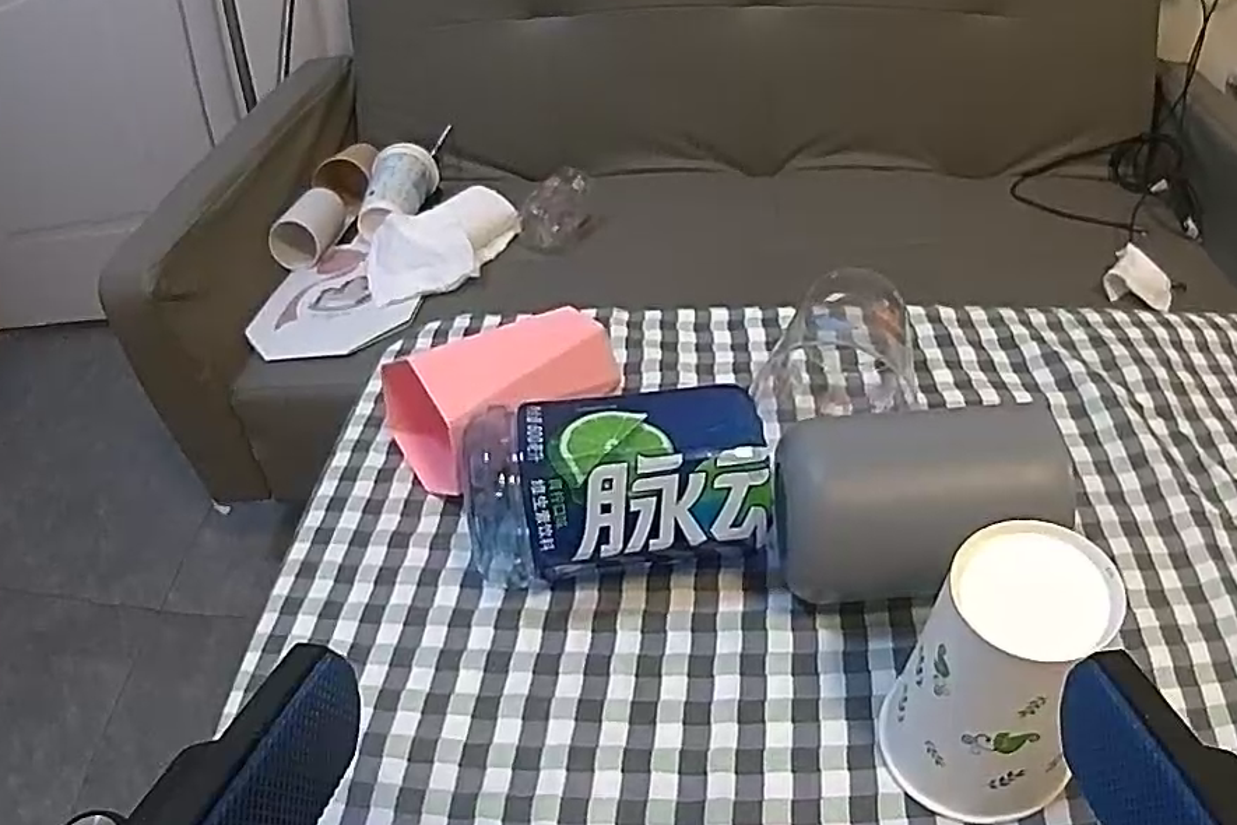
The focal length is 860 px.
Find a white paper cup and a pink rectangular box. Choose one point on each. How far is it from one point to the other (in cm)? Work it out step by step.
White paper cup: pixel (1030, 599), depth ≈ 22.7 cm
Pink rectangular box: pixel (548, 353), depth ≈ 37.8 cm
Gap across the image ≈ 18.0 cm
Depth gap = 37.8 - 22.7 = 15.1 cm
Total distance = sqrt(gap across the image^2 + depth gap^2) = sqrt(18.0^2 + 15.1^2) = 23.5 cm
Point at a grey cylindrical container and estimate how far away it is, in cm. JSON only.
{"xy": [882, 498], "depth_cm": 29.1}
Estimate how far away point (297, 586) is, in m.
0.334
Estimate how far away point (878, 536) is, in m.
0.292
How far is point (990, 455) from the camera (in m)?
0.294
